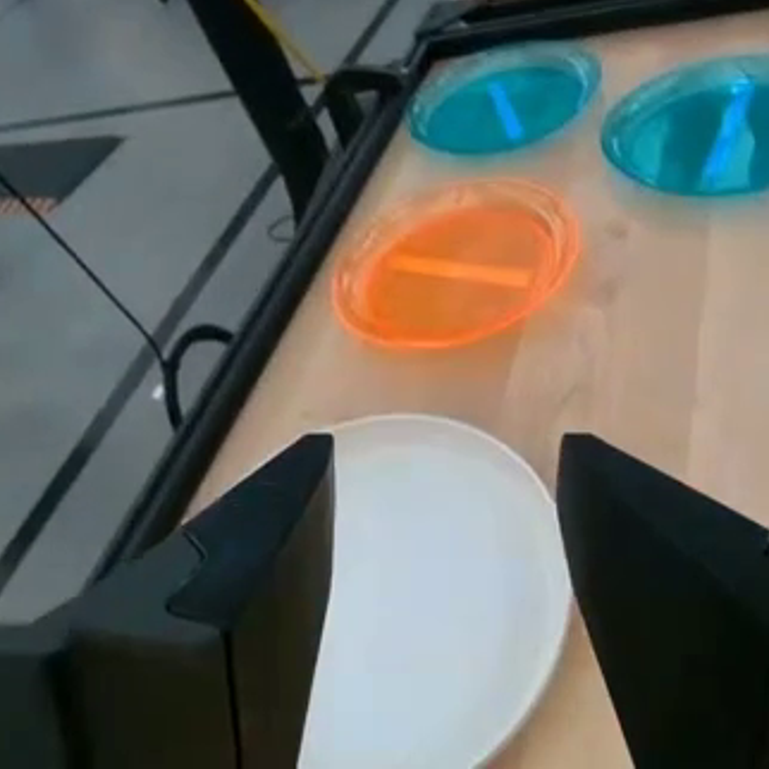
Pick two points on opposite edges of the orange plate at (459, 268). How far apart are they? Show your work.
True size: about 15.4 cm
Edges: (340, 272), (569, 272)
Apparent size = 569 - 340 = 229 px
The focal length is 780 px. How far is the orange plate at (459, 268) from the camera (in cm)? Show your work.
Distance from the camera = focal length * true size / apparent size = 780 * 15.4 / 229 = 52.5 cm
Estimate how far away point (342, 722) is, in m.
0.314
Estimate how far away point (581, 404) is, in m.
0.392
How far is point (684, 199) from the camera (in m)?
0.475
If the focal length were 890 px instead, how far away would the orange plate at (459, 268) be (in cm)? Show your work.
Distance from the camera = focal length * true size / apparent size = 890 * 15.4 / 229 = 59.9 cm
